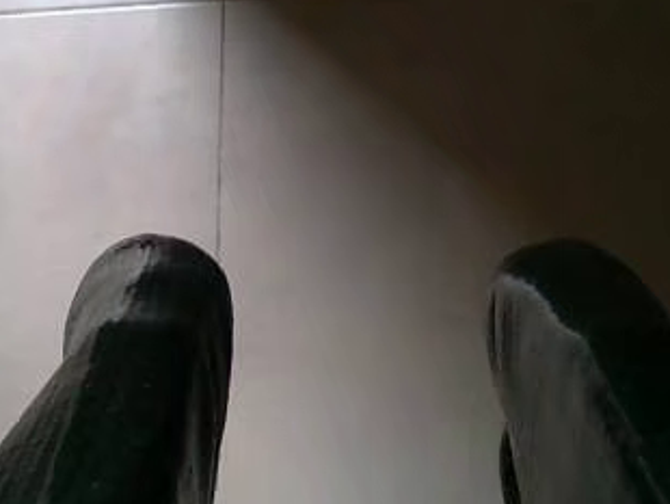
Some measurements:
1. How far from the point at 148,37 is the point at 158,489? I need it in cm. No need to be exact.
66
2. The point at 465,451 is how far from the camera? I need it in cm. No need to be exact.
61
3. Estimate the true distance between the point at 50,11 and the point at 253,91. I need it in cm. No need to be exact.
19
4. How far would I have to move to get from the point at 465,451 to the point at 333,463 in a straight line? I need it in cm. No need to be exact.
9
5. Tell me the distance from the viewpoint to the point at 94,11. I need it in cm. No need to be exact.
69
